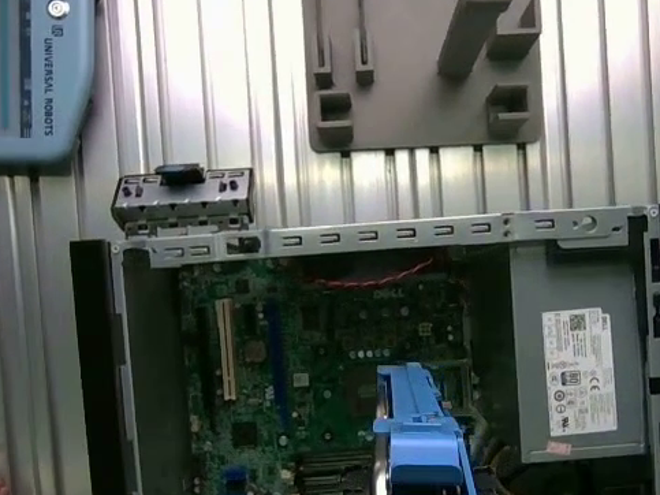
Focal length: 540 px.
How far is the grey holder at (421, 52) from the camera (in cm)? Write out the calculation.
Actual size ≈ 19.5 cm
Edges: (308, 58), (536, 47)
Size in pixels = √((536 − 308)² + (58 − 47)²) = 228 px
Depth = focal length × actual size / size in pixels = 540 × 19.5 / 228 = 46.2 cm
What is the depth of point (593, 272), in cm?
33.1
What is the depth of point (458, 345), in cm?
46.8
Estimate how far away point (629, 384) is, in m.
0.33
